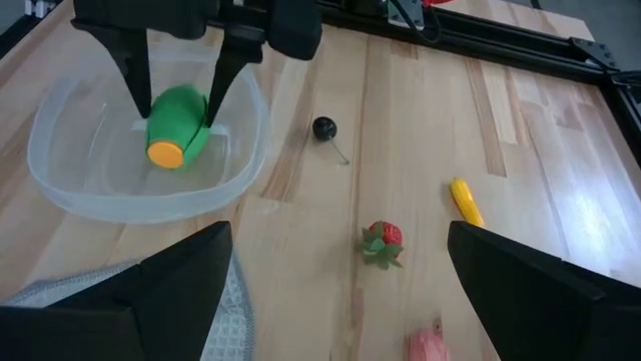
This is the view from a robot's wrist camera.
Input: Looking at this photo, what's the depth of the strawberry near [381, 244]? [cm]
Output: 25.7 cm.
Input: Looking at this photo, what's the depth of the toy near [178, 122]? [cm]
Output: 25.6 cm.
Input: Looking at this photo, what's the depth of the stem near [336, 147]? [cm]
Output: 33.4 cm.
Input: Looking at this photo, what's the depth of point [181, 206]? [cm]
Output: 22.9 cm.
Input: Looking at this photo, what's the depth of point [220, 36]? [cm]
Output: 39.7 cm.
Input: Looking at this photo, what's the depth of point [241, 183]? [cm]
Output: 24.5 cm.
